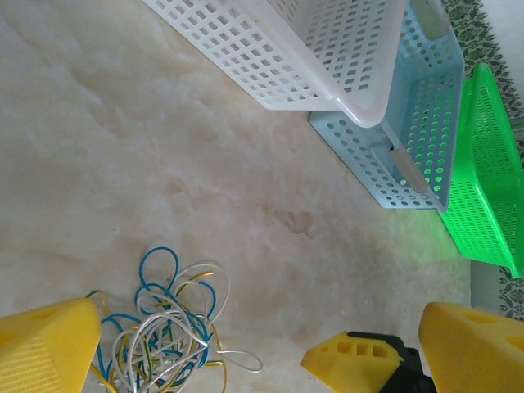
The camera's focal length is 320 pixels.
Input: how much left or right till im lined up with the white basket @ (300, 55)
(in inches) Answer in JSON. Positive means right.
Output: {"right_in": 1}
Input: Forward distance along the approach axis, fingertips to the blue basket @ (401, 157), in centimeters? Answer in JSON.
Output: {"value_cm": 25}
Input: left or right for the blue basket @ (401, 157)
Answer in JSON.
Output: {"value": "right"}
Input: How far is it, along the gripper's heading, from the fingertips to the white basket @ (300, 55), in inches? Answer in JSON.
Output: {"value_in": 5}
